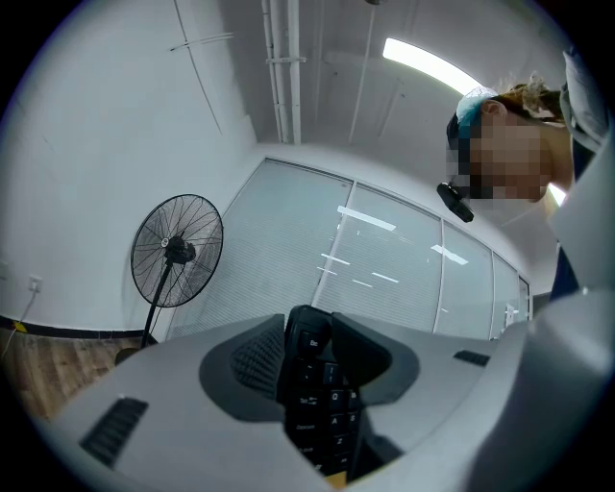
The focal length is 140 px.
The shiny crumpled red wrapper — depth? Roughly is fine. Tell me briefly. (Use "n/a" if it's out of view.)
n/a
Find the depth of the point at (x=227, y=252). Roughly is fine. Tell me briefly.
The camera is 113 cm from the point at (x=227, y=252).
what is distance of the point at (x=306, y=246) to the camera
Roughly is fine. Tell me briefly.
116 cm.
